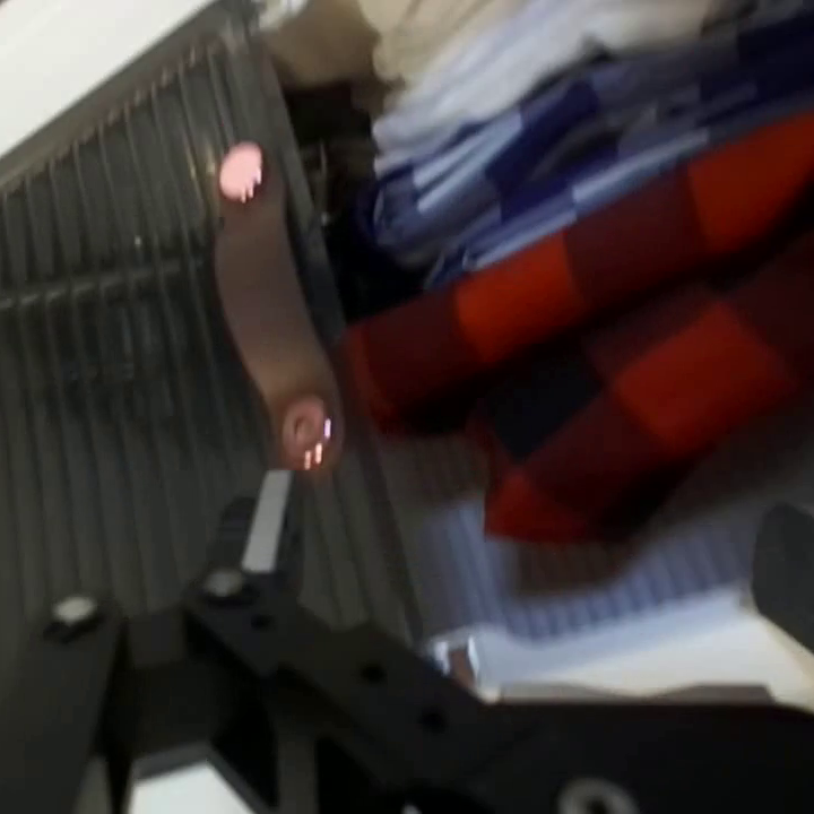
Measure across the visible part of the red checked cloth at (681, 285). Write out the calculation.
Real span ≈ 8.1 cm
Edges: (636, 193), (747, 421)
Span in the image = √((747 − 636)² + (421 − 193)²) = 254 px
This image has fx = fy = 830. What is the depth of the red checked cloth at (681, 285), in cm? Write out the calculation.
Depth = focal length × real span ÷ span in the image = 830 × 8.1 ÷ 254 = 26.5 cm
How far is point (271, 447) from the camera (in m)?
0.218
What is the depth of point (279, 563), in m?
0.124
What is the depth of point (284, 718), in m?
0.097
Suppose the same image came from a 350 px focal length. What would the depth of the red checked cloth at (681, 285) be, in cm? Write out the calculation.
Depth = focal length × real span ÷ span in the image = 350 × 8.1 ÷ 254 = 11.2 cm
